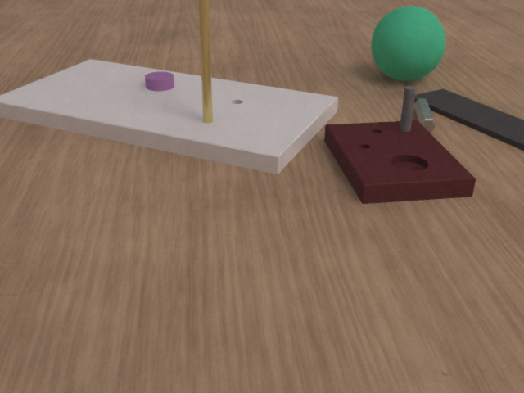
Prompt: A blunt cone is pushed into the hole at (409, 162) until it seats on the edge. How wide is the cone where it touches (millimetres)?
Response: 17

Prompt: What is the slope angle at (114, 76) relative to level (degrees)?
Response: 0

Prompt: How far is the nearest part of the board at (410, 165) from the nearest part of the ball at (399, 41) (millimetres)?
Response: 76

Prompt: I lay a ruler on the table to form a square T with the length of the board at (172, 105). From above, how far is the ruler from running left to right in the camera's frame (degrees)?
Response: 66

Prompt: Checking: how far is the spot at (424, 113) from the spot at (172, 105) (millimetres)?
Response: 139

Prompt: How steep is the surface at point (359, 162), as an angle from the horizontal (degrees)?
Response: 0

